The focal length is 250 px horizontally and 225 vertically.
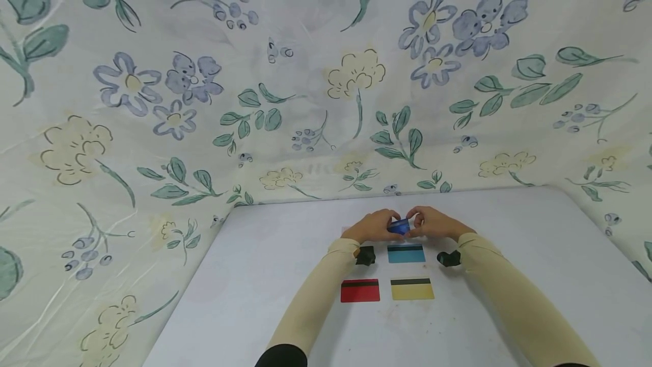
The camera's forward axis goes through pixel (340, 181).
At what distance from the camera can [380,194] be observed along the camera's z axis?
2.523 feet

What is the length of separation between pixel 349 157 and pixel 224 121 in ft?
1.04

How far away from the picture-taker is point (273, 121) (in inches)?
22.70

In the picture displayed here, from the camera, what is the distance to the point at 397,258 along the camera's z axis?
1.961ft

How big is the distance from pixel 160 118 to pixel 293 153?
11.56 inches

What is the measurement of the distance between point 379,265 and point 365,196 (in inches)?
9.75

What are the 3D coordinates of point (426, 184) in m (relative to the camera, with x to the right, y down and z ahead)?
(0.251, 0.009, 0.722)

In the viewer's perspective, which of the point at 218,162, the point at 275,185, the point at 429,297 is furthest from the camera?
the point at 275,185

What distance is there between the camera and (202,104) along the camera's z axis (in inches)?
21.19

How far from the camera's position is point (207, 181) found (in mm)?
652

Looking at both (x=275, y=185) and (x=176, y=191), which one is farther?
(x=275, y=185)

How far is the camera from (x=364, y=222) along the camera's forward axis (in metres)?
0.58

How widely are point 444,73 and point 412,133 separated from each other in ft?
0.51

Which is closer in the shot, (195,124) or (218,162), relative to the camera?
(195,124)

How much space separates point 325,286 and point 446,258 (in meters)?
0.26

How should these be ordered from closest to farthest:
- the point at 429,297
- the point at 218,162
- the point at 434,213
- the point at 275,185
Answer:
the point at 429,297
the point at 434,213
the point at 218,162
the point at 275,185

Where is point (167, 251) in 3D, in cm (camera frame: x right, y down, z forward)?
(-40.8, 18.2, 58.2)

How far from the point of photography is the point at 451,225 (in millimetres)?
537

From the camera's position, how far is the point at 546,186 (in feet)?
2.23

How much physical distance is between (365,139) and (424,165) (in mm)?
190

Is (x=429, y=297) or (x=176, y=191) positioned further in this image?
(x=176, y=191)

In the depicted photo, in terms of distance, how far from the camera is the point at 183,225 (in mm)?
619

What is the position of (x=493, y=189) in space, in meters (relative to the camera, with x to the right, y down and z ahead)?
(0.436, 0.025, 0.704)
